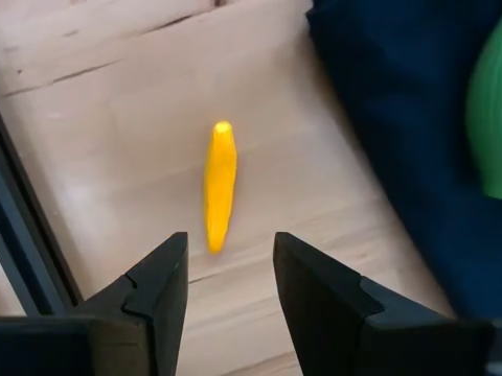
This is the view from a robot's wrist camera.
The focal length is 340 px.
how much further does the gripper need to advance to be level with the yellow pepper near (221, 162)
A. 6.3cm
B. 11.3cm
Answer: A. 6.3cm
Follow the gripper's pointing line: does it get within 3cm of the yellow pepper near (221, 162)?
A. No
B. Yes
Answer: B. Yes
